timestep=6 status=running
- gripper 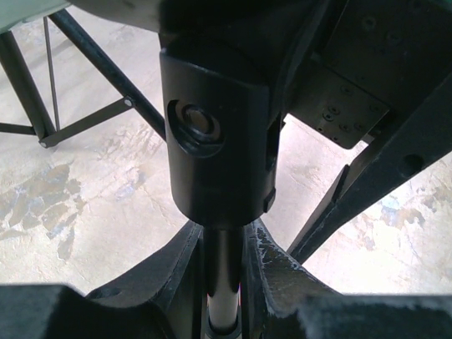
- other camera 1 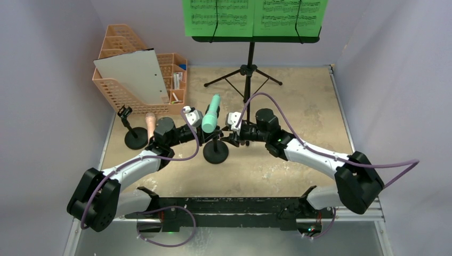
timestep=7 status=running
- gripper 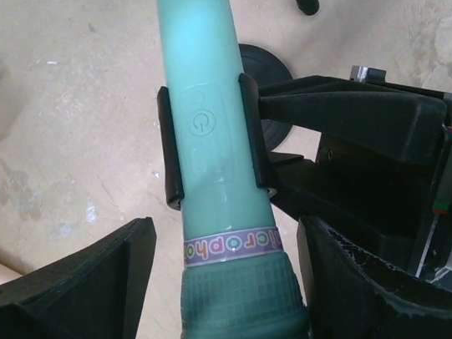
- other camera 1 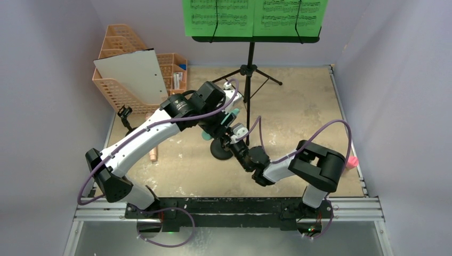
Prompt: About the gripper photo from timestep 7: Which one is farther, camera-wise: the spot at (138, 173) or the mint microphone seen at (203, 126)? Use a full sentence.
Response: Of the two, the spot at (138, 173) and the mint microphone seen at (203, 126), the farther is the spot at (138, 173).

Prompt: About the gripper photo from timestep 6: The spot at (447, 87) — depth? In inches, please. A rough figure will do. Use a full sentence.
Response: The camera is separated from the spot at (447, 87) by 4 inches.

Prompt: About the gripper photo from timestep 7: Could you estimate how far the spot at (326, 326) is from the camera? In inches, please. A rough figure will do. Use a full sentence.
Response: The distance from the camera to the spot at (326, 326) is 4 inches.

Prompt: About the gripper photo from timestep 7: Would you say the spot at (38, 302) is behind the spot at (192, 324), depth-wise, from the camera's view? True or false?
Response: false

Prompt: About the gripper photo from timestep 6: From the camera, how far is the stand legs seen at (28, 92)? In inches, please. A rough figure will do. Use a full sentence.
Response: The stand legs seen at (28, 92) are at a depth of 14 inches.

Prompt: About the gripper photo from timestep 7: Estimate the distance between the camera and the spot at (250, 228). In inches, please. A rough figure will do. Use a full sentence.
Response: The distance from the camera to the spot at (250, 228) is 5 inches.

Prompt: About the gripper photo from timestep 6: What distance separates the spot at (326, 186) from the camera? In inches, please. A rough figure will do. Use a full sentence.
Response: The spot at (326, 186) is at a depth of 16 inches.

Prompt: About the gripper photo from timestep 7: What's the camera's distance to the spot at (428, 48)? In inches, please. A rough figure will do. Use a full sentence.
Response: The spot at (428, 48) is at a depth of 13 inches.

